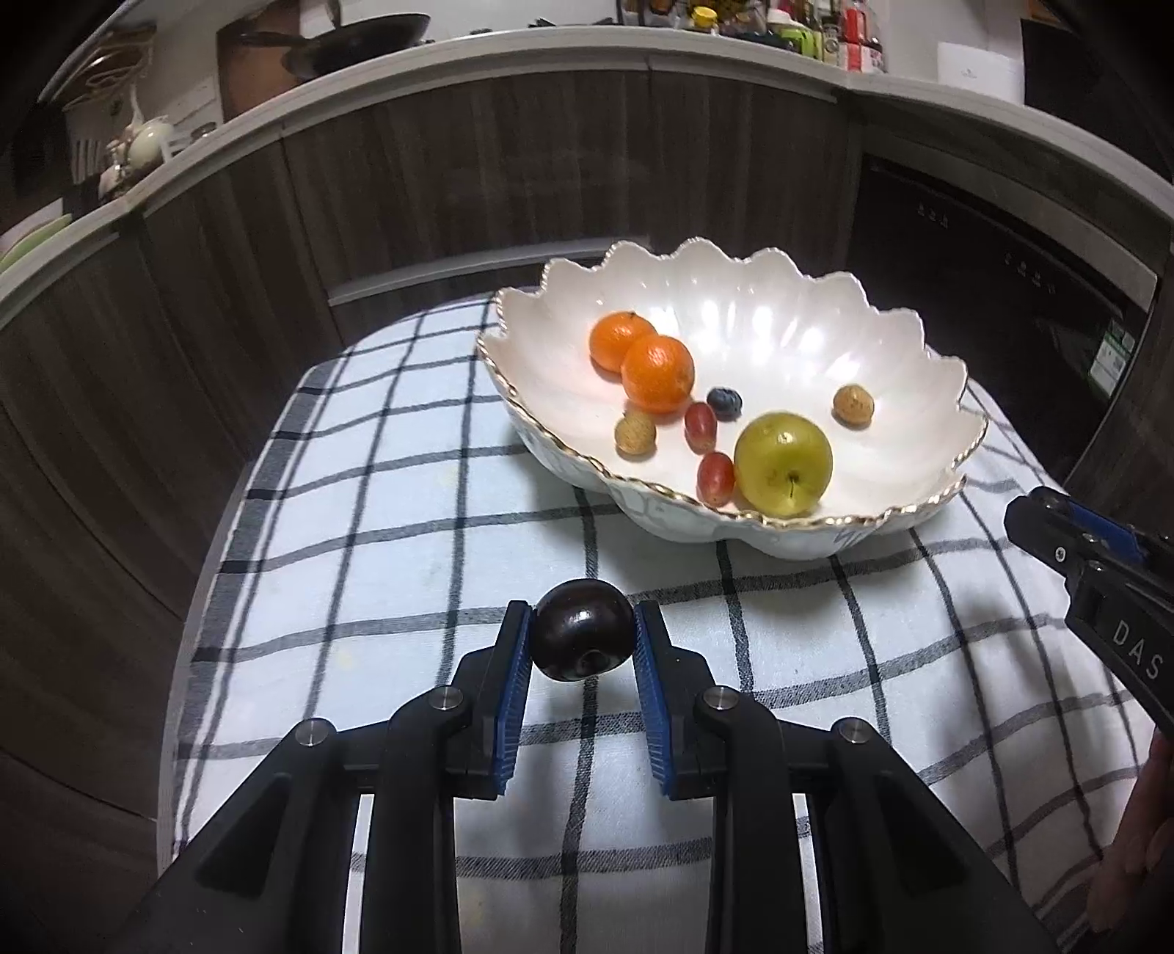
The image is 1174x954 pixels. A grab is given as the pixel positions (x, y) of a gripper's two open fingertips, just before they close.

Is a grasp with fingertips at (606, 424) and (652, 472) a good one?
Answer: Yes

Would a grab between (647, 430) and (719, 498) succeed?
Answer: No

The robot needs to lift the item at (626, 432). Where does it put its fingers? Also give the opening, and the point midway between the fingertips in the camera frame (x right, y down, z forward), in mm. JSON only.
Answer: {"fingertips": [[596, 443], [675, 448]], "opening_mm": 42, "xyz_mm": [28, -29, 236]}

